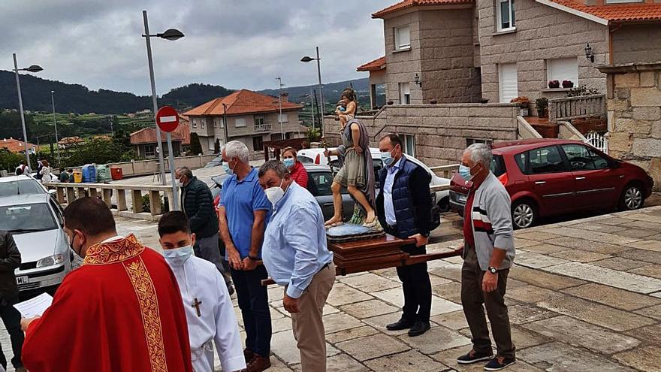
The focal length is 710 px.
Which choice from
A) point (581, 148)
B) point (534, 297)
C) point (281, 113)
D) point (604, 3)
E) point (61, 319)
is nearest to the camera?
point (61, 319)

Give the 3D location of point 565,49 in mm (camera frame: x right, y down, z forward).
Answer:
(8213, -4742, 24812)

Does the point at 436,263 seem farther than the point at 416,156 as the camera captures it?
No

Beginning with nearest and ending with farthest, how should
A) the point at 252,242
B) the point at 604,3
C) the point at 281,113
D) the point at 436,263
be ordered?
the point at 252,242, the point at 436,263, the point at 604,3, the point at 281,113

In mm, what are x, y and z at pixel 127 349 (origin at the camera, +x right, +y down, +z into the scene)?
(-1003, 805, 3514)

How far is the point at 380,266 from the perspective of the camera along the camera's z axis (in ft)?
22.3

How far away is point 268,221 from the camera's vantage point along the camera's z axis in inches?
262

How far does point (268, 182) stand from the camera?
5.70m

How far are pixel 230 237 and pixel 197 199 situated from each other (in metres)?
2.61

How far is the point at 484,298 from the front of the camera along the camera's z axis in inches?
237

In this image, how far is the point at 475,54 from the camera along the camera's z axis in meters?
32.6

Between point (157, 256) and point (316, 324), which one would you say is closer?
point (157, 256)

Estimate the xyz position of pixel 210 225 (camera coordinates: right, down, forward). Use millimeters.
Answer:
(-1583, 526, 9398)

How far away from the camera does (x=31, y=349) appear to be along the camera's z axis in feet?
11.2

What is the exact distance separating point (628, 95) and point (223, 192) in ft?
35.3

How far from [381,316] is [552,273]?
268 centimetres

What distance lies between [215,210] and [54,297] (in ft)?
20.2

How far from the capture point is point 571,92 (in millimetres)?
23484

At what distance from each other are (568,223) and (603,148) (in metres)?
5.47

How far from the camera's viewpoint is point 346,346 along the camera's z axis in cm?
702

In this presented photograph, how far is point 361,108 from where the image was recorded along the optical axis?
37781mm

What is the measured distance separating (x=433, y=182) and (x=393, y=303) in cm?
790

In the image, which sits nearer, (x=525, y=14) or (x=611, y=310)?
(x=611, y=310)
